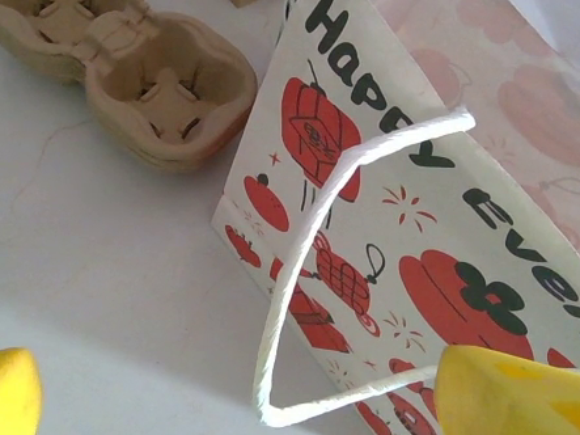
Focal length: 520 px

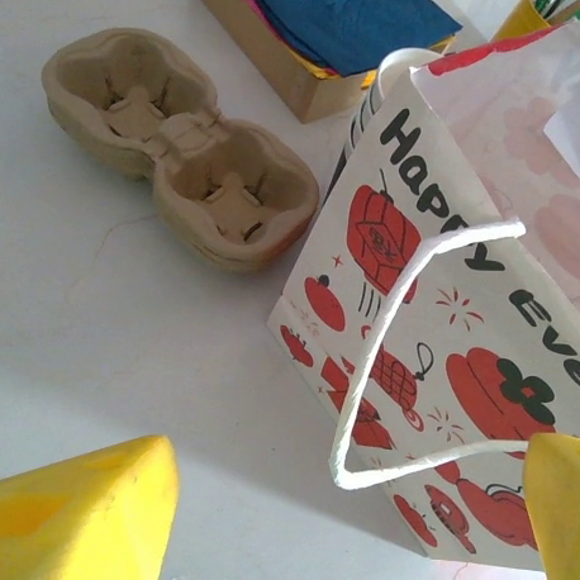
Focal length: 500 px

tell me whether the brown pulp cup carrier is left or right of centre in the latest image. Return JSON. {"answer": "left"}
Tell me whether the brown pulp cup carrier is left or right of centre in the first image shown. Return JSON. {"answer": "left"}
